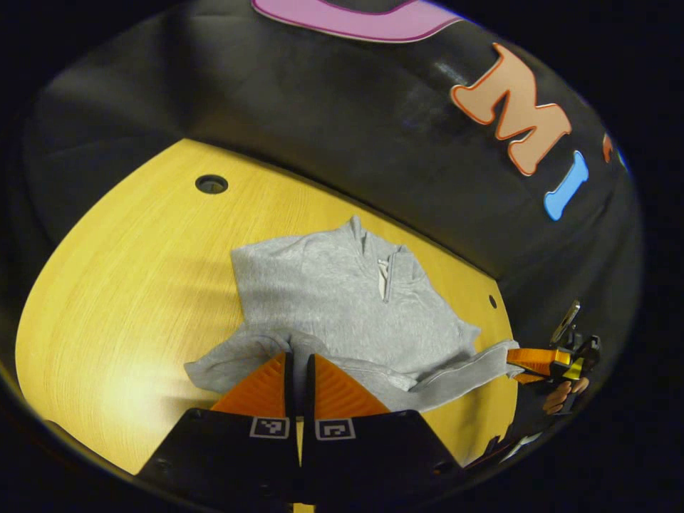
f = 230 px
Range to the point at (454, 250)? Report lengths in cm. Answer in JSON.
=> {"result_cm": 58.1}
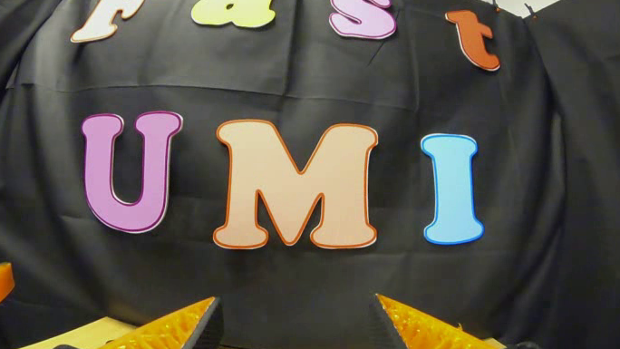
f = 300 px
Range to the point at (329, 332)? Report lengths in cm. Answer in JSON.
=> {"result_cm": 61.3}
